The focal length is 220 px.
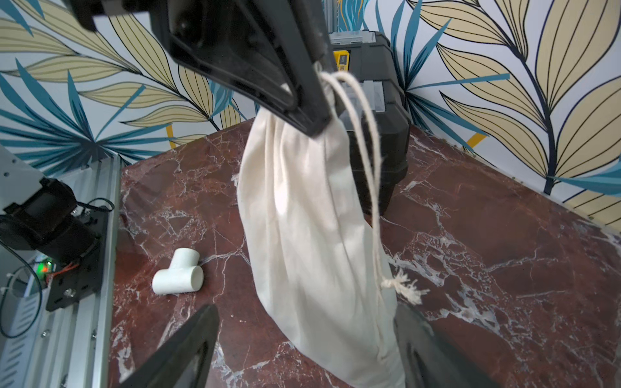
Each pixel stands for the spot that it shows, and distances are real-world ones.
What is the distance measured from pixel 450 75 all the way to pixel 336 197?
0.529 metres

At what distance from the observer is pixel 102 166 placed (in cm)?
59.2

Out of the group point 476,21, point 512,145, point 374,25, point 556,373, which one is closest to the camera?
point 556,373

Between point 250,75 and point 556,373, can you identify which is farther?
point 556,373

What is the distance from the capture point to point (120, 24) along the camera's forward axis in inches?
19.08

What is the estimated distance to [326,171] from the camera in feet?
0.343

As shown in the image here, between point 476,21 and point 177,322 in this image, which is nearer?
point 177,322

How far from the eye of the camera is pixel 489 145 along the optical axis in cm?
46.4

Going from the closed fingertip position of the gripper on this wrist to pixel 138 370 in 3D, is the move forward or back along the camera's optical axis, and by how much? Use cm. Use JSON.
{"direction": "back", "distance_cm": 3.2}

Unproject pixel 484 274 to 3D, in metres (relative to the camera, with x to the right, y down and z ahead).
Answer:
(0.257, 0.112, 0.312)

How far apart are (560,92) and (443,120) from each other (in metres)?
0.193

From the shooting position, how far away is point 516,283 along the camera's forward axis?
300 millimetres

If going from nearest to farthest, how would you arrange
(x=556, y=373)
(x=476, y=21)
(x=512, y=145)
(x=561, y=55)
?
1. (x=556, y=373)
2. (x=561, y=55)
3. (x=476, y=21)
4. (x=512, y=145)

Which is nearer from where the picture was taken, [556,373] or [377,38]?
[556,373]

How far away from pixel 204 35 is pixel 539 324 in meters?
0.433

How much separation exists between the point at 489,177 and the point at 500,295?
0.743ft

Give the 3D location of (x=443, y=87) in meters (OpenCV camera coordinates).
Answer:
(0.316, -0.219, 0.499)

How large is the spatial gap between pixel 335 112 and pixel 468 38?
1.675ft

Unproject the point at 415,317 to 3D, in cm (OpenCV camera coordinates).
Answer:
(4.1, 4.4, 8.1)

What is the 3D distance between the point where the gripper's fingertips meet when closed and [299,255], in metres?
0.034

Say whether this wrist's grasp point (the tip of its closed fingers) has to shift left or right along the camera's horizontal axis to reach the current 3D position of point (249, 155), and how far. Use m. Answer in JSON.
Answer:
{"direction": "left", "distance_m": 0.035}

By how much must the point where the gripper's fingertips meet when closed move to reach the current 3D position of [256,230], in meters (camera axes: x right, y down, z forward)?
(-0.033, -0.026, 0.052)

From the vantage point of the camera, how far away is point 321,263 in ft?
0.403

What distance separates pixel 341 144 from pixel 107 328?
1.403 feet

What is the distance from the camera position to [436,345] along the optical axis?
0.227ft

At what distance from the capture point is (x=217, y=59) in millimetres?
97

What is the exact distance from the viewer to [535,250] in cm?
32.6
